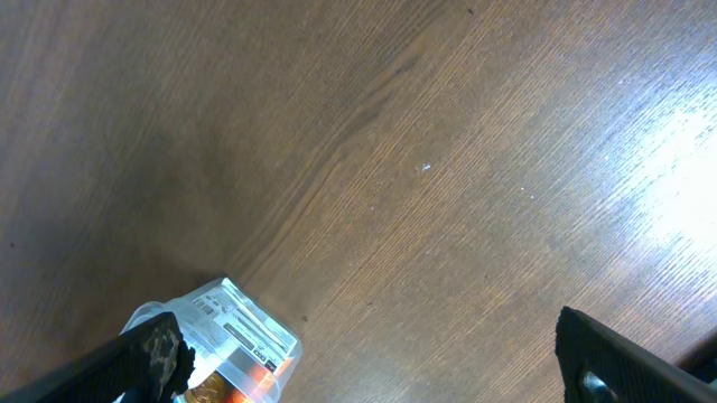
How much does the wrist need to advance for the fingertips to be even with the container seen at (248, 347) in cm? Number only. 15.0
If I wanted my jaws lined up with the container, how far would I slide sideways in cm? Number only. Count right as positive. -9.0
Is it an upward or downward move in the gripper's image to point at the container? down
